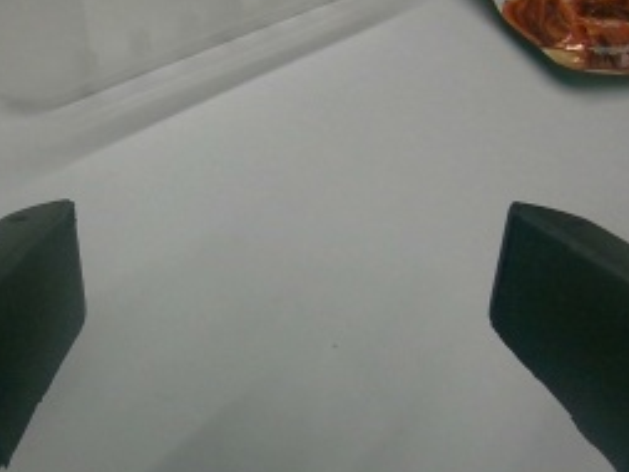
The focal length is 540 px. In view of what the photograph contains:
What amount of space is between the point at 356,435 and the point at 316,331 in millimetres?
31

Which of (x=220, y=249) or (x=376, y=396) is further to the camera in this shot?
(x=220, y=249)

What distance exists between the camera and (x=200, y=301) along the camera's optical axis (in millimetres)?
153

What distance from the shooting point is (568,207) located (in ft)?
0.68

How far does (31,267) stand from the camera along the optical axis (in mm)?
78

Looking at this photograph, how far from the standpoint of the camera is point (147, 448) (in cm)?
12.2

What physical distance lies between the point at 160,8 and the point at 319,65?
7.8 centimetres

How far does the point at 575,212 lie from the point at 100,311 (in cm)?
16.8

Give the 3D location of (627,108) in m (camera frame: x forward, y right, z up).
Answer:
(0.267, 0.143, 0.059)

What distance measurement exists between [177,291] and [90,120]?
0.295 feet

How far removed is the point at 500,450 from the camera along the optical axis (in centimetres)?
13.7

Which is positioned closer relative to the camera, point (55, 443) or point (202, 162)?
point (55, 443)

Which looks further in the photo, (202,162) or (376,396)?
(202,162)

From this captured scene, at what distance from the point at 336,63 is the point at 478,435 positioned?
18.0 cm

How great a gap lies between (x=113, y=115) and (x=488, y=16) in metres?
0.22

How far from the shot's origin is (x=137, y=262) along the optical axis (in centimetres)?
15.9

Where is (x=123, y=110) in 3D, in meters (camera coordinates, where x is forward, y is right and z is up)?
(0.208, -0.076, 0.050)

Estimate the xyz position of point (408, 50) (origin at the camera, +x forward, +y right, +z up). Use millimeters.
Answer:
(277, 46, 92)

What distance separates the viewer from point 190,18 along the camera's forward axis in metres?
0.22

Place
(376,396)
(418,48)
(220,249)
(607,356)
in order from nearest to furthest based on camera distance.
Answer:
(607,356) < (376,396) < (220,249) < (418,48)

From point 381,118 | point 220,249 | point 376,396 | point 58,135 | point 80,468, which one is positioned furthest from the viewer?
point 381,118

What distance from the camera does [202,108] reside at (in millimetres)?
217

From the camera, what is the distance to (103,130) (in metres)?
0.20
